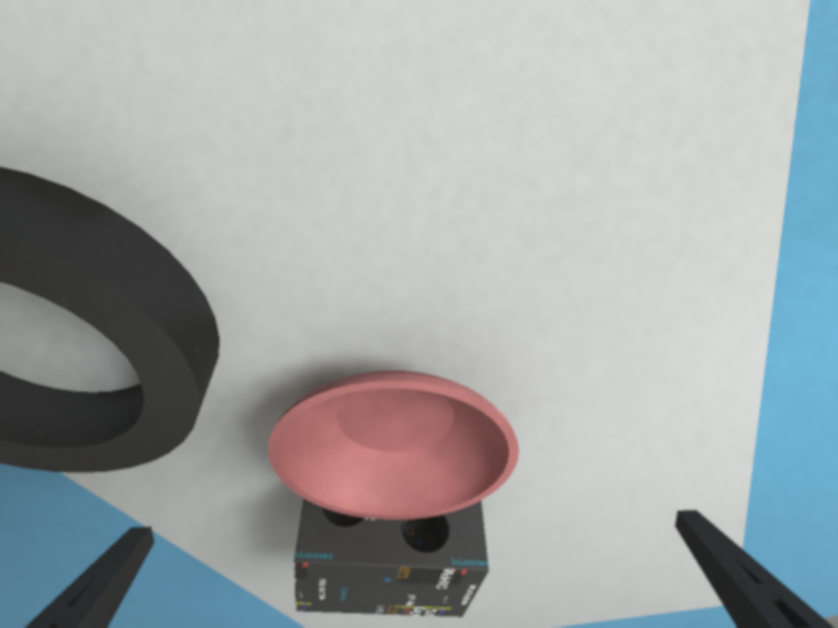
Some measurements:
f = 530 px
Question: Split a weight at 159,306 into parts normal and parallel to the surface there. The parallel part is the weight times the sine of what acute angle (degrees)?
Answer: 90

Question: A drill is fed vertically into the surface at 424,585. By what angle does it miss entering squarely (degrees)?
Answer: 0

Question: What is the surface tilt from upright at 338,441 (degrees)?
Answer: 59

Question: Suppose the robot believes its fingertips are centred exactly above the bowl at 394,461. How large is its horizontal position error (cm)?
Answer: 6.0

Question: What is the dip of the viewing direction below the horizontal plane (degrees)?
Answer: 47

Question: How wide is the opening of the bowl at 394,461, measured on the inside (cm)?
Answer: 8.2

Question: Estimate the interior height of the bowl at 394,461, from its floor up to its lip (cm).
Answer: 1.8

